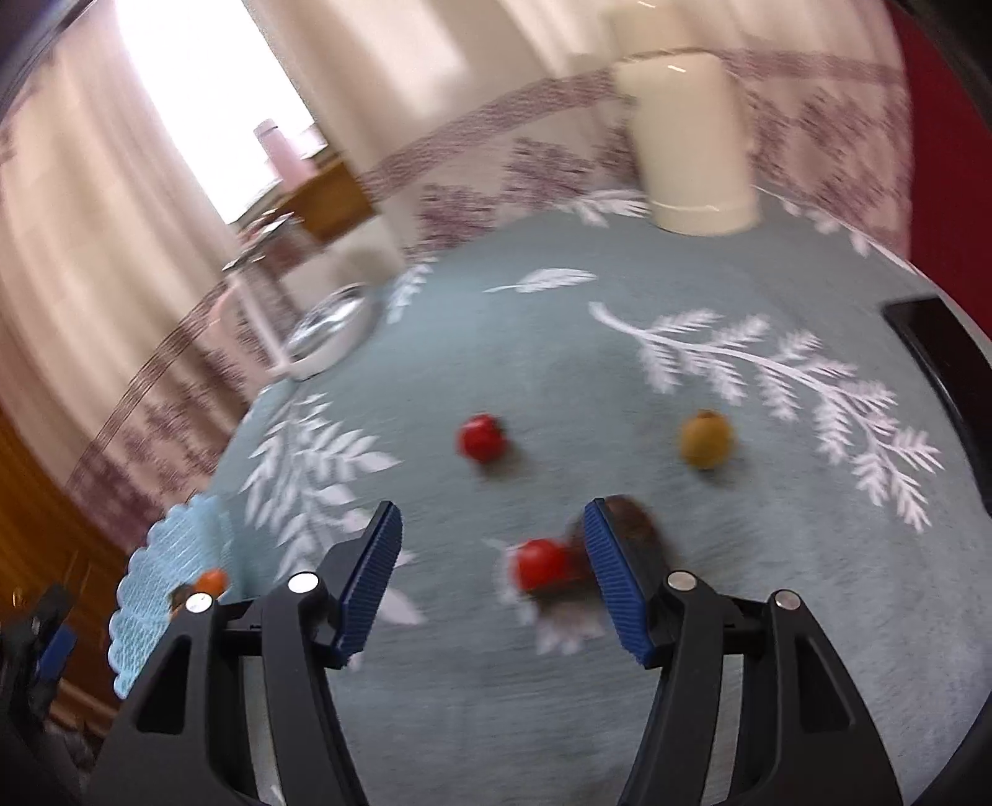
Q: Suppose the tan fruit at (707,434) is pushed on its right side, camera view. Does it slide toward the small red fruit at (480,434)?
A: yes
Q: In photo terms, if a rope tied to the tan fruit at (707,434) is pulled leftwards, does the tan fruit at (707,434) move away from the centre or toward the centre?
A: toward the centre
